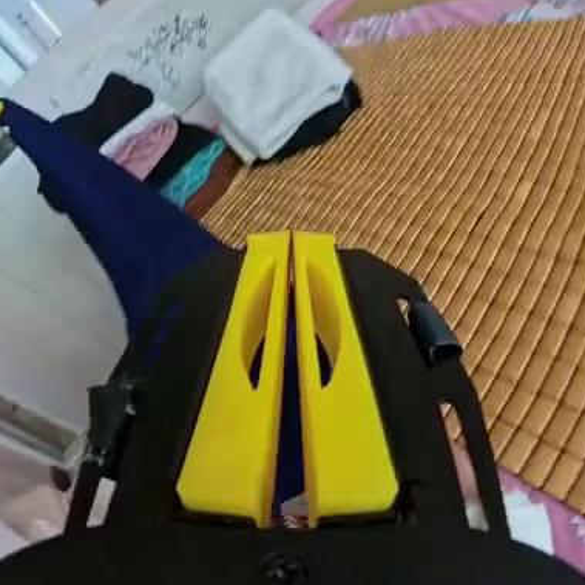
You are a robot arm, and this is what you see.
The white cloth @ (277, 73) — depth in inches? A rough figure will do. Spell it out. Thirty-three inches.
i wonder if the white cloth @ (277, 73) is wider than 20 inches No.
